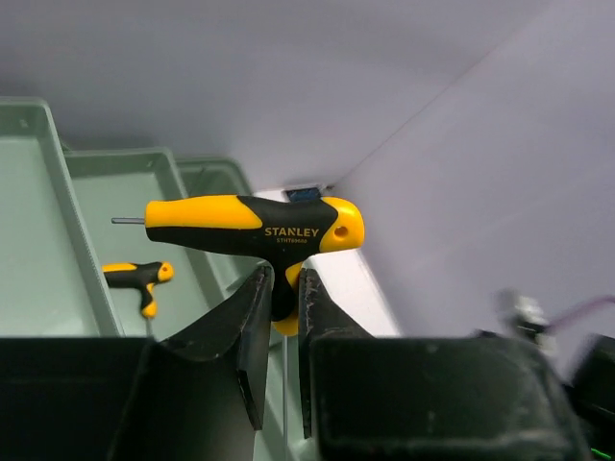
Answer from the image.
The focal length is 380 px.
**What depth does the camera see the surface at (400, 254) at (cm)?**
Approximately 77.6 cm.

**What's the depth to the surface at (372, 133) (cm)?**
Looks like 69.6 cm.

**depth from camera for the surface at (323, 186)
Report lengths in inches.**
Its depth is about 33.2 in.

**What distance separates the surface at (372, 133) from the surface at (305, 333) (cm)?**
The distance is about 66.1 cm.

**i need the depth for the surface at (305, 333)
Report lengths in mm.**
82 mm.

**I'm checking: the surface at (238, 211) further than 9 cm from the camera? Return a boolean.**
true

